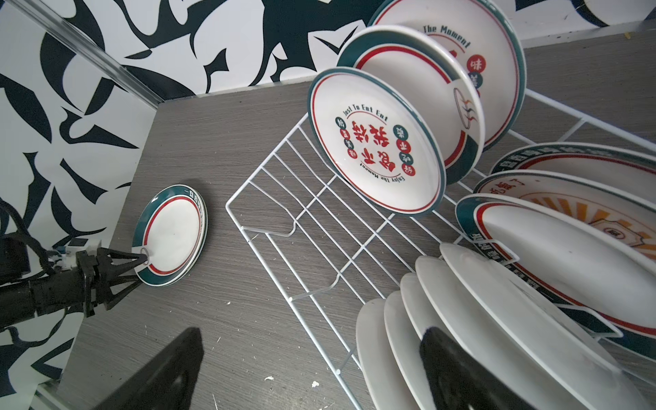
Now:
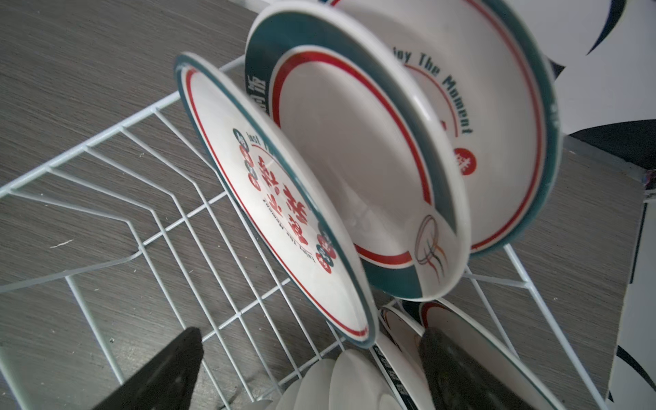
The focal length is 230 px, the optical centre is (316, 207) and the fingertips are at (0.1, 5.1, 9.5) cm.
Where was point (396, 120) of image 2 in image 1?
[419, 56]
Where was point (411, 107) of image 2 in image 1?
[423, 43]
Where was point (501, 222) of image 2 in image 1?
[513, 81]
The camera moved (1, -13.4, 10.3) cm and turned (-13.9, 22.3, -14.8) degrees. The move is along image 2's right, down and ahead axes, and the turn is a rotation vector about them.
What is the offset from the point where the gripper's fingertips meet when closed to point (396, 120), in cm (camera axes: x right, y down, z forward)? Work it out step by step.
Match in image 1: (419, 56)
Lens distortion: small, but non-square pixels can throw off triangulation
Estimated depth: about 10.3 cm
Right of the camera: about 3.6 cm
Down from the camera: about -3.6 cm
From the fingertips = (right, down, depth) - fingertips = (3.6, -3.6, 10.3) - (0.1, 5.1, 9.5) = (3.5, -8.7, 0.8) cm
Between the fingers? no
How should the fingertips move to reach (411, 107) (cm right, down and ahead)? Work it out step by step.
Match in image 1: (423, 43)
Lens distortion: small, but non-square pixels can throw off triangulation
Estimated depth: about 8.8 cm
Right of the camera: about 3.7 cm
Down from the camera: about -3.5 cm
From the fingertips = (right, down, depth) - fingertips = (3.7, -3.5, 8.8) - (0.1, 5.1, 9.5) = (3.6, -8.6, -0.7) cm
Between the fingers? no
